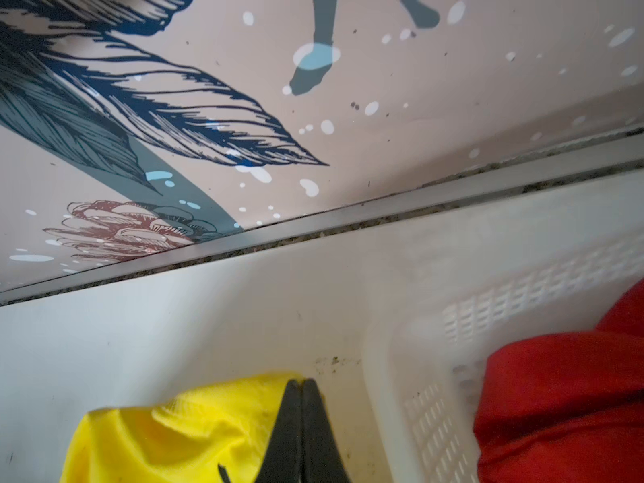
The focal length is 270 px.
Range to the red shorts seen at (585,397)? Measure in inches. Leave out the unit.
5.8
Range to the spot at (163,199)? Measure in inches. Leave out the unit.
11.9
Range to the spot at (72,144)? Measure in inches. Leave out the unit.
8.8
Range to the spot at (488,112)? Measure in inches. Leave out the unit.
9.2
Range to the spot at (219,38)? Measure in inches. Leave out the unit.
6.4
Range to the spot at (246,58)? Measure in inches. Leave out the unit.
7.0
